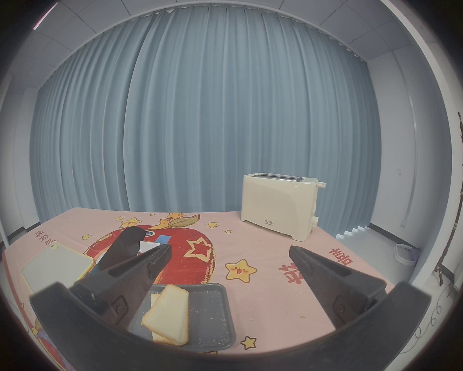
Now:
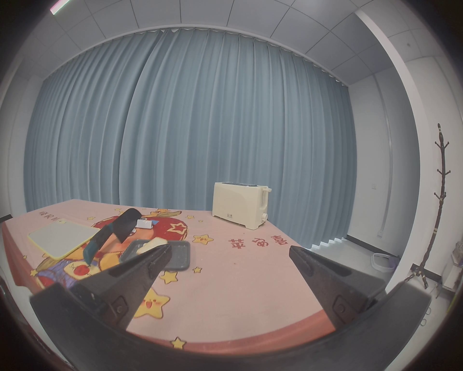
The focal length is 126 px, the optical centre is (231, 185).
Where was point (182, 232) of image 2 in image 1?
[207, 257]
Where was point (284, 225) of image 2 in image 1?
hidden
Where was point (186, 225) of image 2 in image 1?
[210, 243]
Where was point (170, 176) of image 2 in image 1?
[182, 168]
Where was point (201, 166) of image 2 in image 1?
[217, 154]
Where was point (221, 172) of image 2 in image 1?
[240, 159]
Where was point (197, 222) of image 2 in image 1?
[224, 235]
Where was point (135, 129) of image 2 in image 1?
[136, 119]
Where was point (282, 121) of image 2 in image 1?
[305, 97]
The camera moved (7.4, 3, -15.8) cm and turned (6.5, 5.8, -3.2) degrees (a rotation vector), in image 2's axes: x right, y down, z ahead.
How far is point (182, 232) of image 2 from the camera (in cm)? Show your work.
In image 1: (207, 257)
Lens distortion: too large to triangulate
Depth by eye ≈ 38.7 cm
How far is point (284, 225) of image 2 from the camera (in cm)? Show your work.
In image 1: hidden, so can't triangulate
Depth by eye ≈ 132.8 cm
